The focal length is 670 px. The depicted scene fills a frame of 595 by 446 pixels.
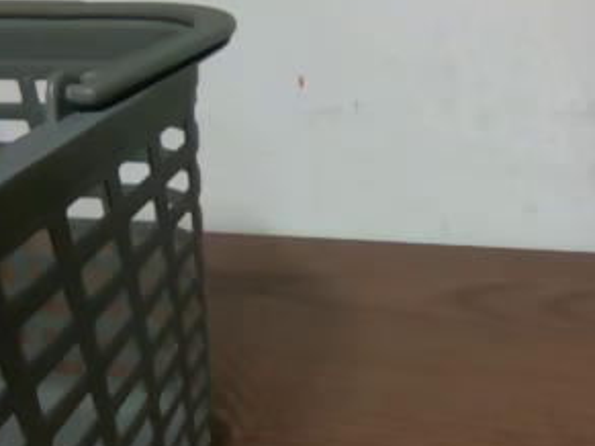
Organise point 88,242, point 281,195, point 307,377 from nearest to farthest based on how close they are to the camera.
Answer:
point 88,242, point 307,377, point 281,195

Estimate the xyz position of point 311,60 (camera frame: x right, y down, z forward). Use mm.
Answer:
(17, -156, 655)

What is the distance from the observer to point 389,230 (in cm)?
70.9

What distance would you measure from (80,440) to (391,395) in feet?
0.92

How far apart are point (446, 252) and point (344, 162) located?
5.54 inches

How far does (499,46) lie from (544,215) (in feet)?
0.58

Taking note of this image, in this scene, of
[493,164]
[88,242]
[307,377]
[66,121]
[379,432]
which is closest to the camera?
[66,121]

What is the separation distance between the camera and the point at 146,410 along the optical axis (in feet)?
1.02

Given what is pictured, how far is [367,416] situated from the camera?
475 millimetres

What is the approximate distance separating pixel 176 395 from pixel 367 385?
0.654 ft

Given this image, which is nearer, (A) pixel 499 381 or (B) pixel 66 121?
(B) pixel 66 121

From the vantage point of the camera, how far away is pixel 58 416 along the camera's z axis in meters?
0.24

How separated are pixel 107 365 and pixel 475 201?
0.47 m

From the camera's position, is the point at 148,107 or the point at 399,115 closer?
the point at 148,107

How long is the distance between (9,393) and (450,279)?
1.574 feet

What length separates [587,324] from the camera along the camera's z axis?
0.54 meters

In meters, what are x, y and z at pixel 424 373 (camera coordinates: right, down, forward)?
(0.100, 0.118, 0.509)

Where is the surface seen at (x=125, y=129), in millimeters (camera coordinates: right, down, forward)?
(-58, -32, 246)

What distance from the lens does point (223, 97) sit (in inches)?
27.64

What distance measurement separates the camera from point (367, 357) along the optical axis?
0.54 metres

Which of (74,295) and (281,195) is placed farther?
(281,195)

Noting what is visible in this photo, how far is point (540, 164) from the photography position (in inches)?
24.56

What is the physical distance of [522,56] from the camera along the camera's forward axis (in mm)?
587
